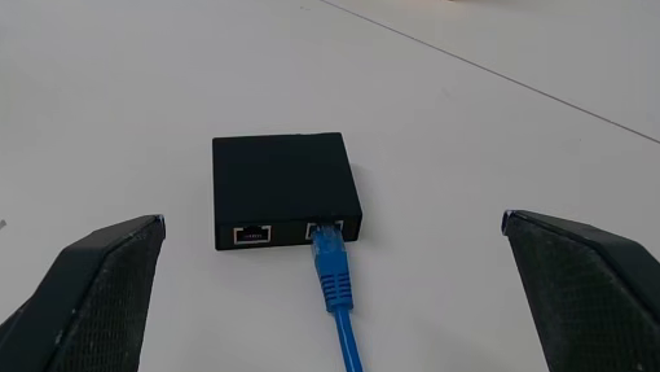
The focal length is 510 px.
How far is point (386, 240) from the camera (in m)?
0.209
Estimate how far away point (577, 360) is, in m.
0.077
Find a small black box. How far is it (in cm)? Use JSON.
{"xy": [280, 184], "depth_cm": 20.3}
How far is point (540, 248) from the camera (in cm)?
9.0
